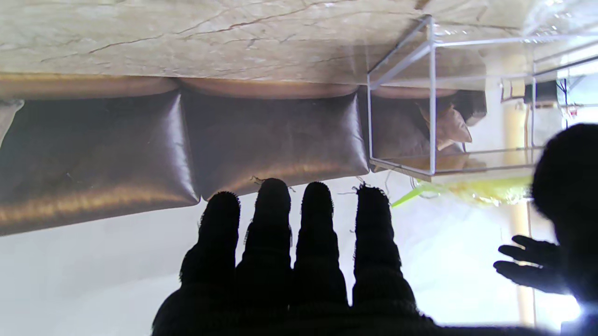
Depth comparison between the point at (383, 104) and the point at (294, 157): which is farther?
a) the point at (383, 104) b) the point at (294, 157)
a) the point at (383, 104)
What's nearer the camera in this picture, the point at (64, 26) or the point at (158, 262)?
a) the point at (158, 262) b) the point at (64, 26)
b) the point at (64, 26)
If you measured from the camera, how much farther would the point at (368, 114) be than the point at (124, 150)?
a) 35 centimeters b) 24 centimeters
b) 24 centimeters
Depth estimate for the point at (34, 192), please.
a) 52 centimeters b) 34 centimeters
b) 34 centimeters
